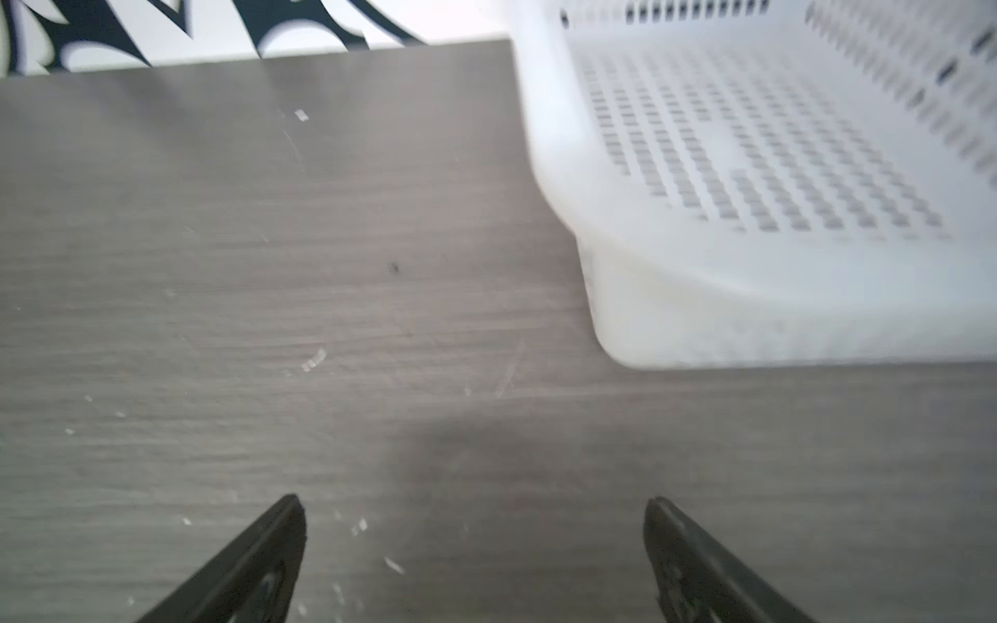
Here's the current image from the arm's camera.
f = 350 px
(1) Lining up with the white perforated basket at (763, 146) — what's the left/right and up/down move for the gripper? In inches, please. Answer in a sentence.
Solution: Aiming the tool tip at the white perforated basket at (763, 146) without moving forward requires 6.4 inches right and 3.1 inches up.
